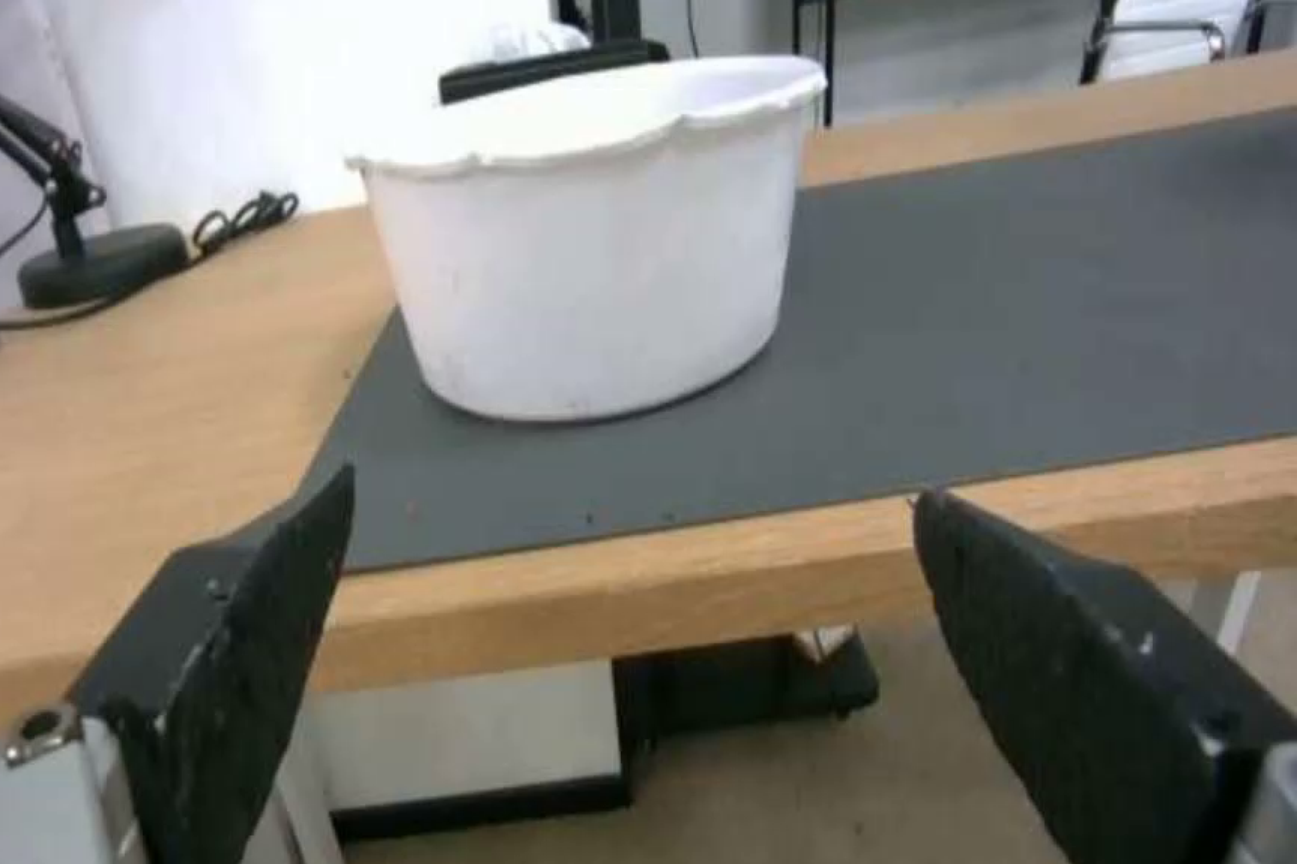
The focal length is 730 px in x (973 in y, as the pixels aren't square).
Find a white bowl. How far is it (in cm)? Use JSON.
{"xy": [583, 227], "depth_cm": 27.2}
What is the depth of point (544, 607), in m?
0.24
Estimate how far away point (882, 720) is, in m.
1.24
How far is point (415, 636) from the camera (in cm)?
24.8
